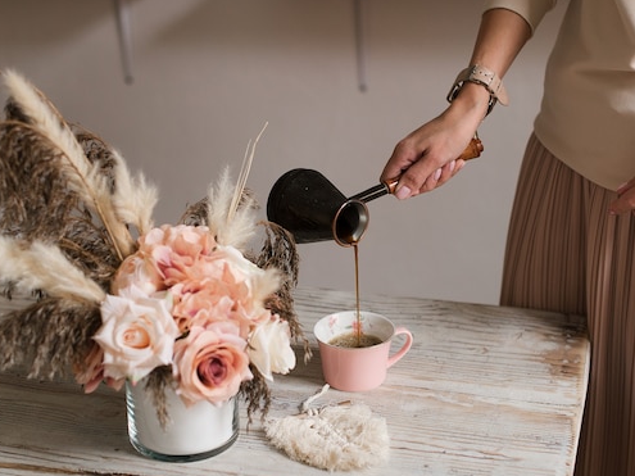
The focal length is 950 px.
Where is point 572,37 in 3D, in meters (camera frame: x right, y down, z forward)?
(0.37, -0.29, 1.39)

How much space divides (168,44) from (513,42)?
4.82 ft

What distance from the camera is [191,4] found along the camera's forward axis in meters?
2.63

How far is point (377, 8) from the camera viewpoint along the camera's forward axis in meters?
2.51

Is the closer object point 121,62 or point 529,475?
point 529,475

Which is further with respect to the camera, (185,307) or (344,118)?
(344,118)

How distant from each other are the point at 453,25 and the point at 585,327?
1.26m

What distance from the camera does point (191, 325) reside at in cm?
99

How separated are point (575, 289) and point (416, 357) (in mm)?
317

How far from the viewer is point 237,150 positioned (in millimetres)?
2775

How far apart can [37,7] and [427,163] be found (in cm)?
177

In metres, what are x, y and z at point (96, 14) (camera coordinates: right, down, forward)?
(-0.63, -0.64, 2.72)

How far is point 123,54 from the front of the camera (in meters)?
2.73

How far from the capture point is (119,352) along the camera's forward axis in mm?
959

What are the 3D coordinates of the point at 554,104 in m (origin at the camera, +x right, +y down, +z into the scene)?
(0.35, -0.20, 1.42)

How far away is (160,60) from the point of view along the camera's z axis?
2.72m

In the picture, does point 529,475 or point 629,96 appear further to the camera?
point 629,96

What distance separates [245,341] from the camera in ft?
3.33

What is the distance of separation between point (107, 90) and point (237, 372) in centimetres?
197

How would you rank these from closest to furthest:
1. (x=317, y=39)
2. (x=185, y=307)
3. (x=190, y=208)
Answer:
(x=185, y=307)
(x=190, y=208)
(x=317, y=39)

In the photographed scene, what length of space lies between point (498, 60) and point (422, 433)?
60 cm

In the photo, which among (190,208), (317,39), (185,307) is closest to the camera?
(185,307)

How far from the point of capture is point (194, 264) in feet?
3.37
